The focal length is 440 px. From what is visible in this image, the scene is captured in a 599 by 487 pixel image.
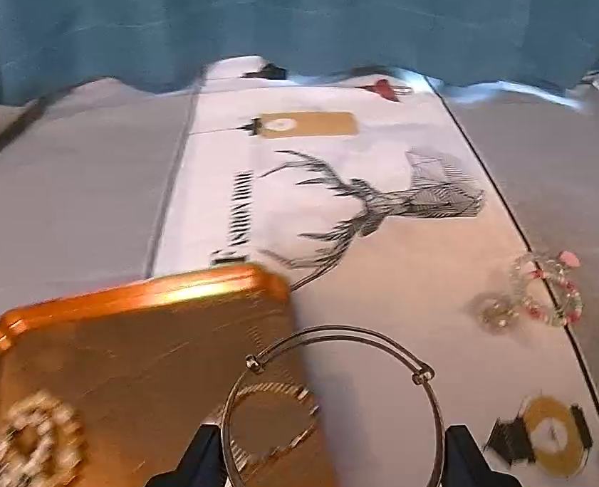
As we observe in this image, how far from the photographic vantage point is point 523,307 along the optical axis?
0.301m

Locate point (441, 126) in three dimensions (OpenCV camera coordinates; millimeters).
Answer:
(165, -145, 495)

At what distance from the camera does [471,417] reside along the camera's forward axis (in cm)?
24.1

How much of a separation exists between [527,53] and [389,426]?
56.7 centimetres

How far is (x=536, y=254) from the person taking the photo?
1.123 feet

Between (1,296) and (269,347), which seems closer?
(269,347)

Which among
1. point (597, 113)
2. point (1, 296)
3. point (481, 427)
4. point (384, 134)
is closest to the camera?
point (481, 427)

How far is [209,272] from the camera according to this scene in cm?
31.8

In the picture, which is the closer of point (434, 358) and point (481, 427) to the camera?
point (481, 427)

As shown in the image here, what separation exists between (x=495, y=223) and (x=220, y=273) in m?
0.243

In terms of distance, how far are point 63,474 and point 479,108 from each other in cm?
59.7

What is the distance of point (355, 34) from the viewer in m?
0.518

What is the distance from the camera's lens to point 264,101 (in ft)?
1.781

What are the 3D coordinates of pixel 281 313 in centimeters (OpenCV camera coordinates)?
(-1.3, 4.9, 30.4)

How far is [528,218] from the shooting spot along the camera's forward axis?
0.376 meters

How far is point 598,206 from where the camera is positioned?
0.393m

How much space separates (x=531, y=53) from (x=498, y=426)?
0.546 meters

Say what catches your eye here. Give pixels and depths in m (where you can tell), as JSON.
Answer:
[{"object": "beaded bracelet", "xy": [548, 292]}, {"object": "pearl bracelet", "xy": [36, 460]}, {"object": "gold watch", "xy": [548, 435], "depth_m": 0.227}, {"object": "grey cloth", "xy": [17, 236], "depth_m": 0.387}, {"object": "copper tray", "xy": [110, 335], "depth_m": 0.296}]
